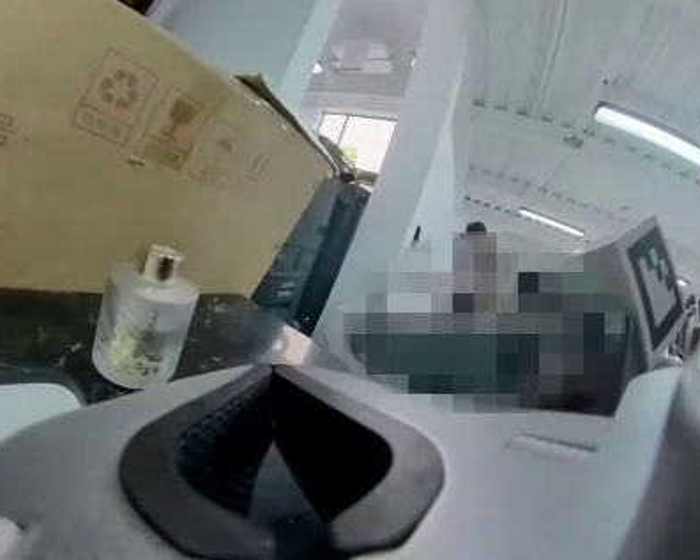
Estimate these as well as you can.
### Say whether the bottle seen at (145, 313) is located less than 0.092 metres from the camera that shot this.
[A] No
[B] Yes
A

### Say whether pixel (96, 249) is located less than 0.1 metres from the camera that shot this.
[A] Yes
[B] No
B

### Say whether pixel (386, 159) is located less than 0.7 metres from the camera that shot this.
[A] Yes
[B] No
B

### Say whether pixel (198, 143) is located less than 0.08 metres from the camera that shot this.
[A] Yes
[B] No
B

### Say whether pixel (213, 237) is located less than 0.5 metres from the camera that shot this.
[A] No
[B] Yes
B

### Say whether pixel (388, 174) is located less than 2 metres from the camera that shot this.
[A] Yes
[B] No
A

